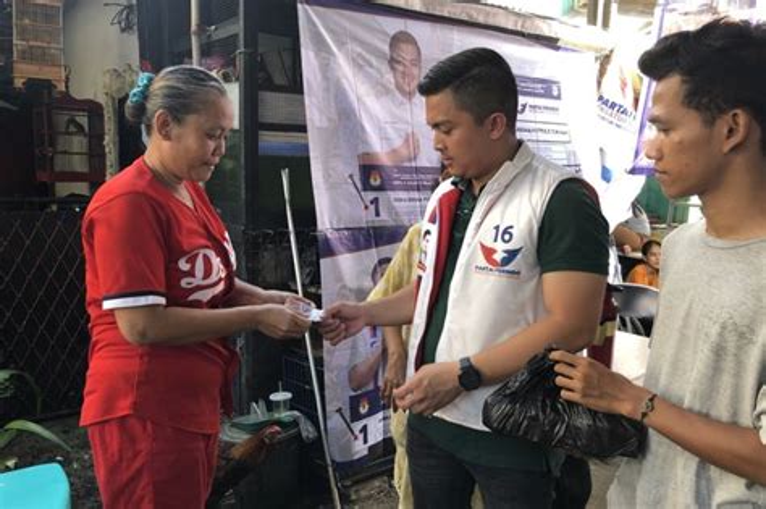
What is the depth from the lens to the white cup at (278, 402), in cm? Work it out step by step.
Edges: (280, 390), (280, 415)
Physical size across the line of sight ~ 13.7 cm
Size in the image = 415 - 390 = 25 px
Focal length ~ 580 px
Distance = focal length * physical size / size in the image = 580 * 13.7 / 25 = 317.8 cm
